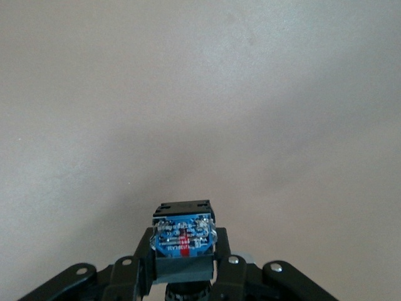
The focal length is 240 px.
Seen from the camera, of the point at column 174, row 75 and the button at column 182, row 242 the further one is the point at column 174, row 75.
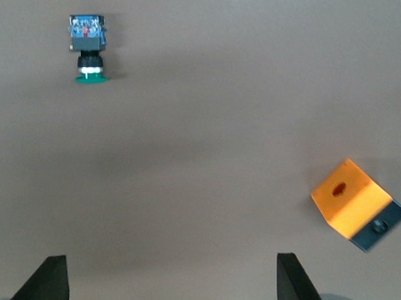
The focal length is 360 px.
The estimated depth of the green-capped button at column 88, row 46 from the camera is 39.9 cm.
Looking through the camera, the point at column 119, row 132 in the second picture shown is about 46.2 cm away.
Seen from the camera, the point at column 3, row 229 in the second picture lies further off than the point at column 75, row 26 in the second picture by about 12.2 cm.
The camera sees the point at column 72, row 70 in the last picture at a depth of 43.5 cm.
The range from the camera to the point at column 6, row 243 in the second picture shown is 52.3 cm.
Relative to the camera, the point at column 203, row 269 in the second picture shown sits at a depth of 53.5 cm.
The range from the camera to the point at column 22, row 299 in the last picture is 11.8 cm.
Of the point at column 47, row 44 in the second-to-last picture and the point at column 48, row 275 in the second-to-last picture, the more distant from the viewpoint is the point at column 48, row 275 in the second-to-last picture.
